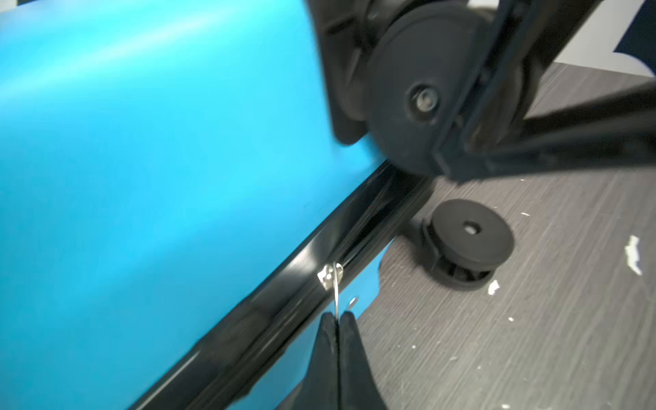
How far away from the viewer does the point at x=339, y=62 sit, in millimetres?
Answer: 77
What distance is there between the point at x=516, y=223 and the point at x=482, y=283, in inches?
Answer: 2.9
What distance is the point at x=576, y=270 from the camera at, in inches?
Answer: 7.2
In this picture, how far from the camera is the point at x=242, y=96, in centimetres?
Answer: 6.0
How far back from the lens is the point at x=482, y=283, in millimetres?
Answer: 183
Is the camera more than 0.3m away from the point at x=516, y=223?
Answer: No
